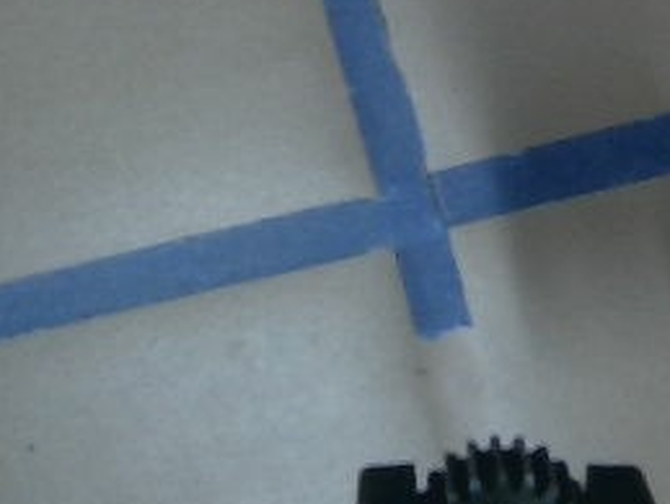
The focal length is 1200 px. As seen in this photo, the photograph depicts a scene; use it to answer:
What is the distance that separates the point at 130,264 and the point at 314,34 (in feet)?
0.172

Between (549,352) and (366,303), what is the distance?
0.107 ft

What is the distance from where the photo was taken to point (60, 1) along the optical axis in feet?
0.669

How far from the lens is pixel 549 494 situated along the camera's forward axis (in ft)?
0.500

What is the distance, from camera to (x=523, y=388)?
0.209 meters

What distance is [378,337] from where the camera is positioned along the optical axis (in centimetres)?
21.1

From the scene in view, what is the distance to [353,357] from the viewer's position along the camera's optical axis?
213 mm

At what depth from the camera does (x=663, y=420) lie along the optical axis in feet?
0.678

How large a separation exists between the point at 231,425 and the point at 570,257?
6.7 centimetres

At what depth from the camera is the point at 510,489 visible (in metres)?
0.155

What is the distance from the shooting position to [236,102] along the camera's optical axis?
0.668 ft

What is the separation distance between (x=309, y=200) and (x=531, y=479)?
0.070 m

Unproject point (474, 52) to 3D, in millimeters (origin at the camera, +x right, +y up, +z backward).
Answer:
(23, 33, -195)

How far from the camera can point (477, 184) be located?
0.658ft

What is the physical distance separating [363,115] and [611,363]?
6.0 cm

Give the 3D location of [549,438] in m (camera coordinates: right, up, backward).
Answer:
(0.037, -0.032, -0.211)

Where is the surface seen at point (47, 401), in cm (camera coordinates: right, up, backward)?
(-5.1, -2.7, -22.5)
